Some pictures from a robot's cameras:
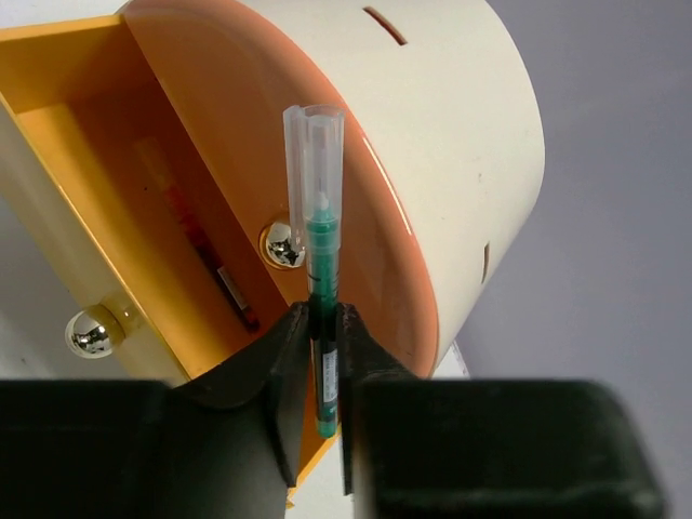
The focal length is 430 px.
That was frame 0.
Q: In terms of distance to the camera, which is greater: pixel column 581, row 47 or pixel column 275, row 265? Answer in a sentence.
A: Of pixel column 581, row 47 and pixel column 275, row 265, the one with the larger depth is pixel column 581, row 47.
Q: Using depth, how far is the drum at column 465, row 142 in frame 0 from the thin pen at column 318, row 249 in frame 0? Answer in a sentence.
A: The 3D distance between the drum at column 465, row 142 in frame 0 and the thin pen at column 318, row 249 in frame 0 comes to 0.10 meters.
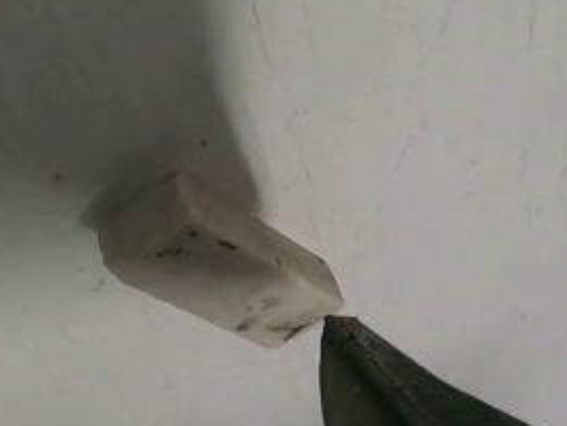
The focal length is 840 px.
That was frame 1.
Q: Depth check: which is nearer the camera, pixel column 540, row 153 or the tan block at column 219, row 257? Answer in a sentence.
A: From the camera's viewpoint, the closer of pixel column 540, row 153 and the tan block at column 219, row 257 is the tan block at column 219, row 257.
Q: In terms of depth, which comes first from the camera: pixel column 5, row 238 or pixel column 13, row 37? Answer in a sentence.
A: Comparing pixel column 5, row 238 with pixel column 13, row 37, the nearer to the camera is pixel column 13, row 37.
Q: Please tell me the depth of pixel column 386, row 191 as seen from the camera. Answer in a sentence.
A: Pixel column 386, row 191 has a depth from the camera of 0.17 meters.
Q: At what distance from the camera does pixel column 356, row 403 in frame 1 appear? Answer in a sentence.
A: Pixel column 356, row 403 in frame 1 sits 0.12 meters from the camera.
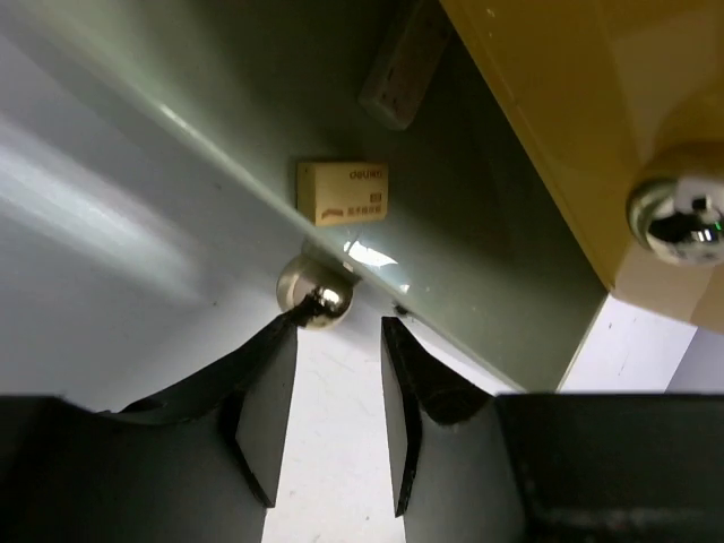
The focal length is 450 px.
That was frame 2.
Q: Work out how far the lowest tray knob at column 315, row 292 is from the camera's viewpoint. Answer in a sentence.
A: The depth of the lowest tray knob at column 315, row 292 is 0.13 meters.
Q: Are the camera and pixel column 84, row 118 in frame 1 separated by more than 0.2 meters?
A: no
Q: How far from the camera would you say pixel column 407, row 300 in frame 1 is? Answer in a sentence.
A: The scene depth at pixel column 407, row 300 in frame 1 is 0.21 meters.
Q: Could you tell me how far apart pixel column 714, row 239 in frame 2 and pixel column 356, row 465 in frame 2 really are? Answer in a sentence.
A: Going straight from pixel column 714, row 239 in frame 2 to pixel column 356, row 465 in frame 2 covers 0.23 meters.
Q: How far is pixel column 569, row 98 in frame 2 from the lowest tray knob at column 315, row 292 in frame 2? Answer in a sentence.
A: Pixel column 569, row 98 in frame 2 and the lowest tray knob at column 315, row 292 in frame 2 sit about 0.08 meters from each other.
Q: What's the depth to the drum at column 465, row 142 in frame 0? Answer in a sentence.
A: The distance between the lens and the drum at column 465, row 142 in frame 0 is 0.18 meters.
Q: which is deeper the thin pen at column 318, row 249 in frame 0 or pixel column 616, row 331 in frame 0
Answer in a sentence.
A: As for the thin pen at column 318, row 249 in frame 0 and pixel column 616, row 331 in frame 0, the farther away is pixel column 616, row 331 in frame 0.
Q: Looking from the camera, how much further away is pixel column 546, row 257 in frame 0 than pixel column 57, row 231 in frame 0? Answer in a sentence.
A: From the viewpoint, pixel column 546, row 257 in frame 0 is farther than pixel column 57, row 231 in frame 0 by approximately 0.31 meters.
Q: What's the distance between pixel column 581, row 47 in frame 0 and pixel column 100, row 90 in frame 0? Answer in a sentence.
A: The vector from pixel column 581, row 47 in frame 0 to pixel column 100, row 90 in frame 0 has a length of 0.40 meters.
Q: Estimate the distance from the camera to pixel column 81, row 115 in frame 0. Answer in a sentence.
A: In camera coordinates, pixel column 81, row 115 in frame 0 has a depth of 0.22 meters.
